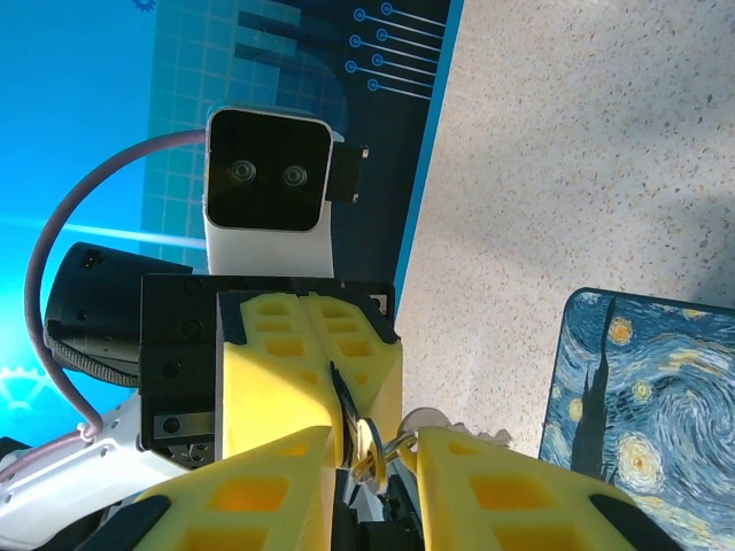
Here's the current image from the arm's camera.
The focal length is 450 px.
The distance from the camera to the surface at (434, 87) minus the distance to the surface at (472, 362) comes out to 24 centimetres.
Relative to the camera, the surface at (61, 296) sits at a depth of 21 centimetres.
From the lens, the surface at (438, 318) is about 57 centimetres away.
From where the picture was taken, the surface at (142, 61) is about 62 centimetres away.
